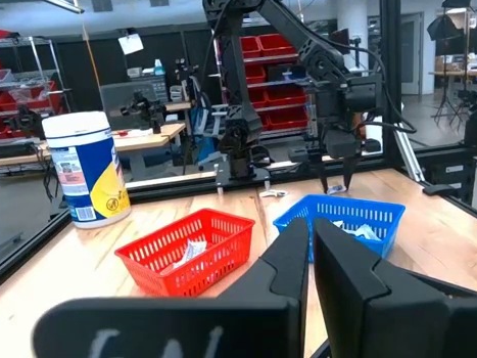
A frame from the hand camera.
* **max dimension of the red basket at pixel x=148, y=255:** 158 millimeters
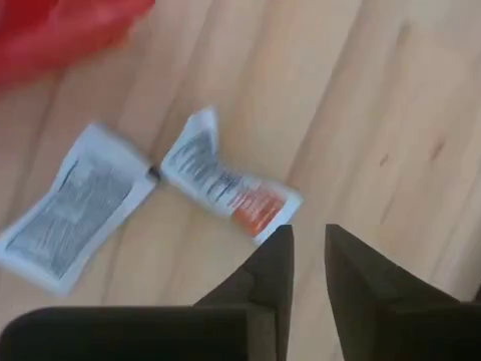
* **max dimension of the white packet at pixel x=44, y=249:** 64 millimeters
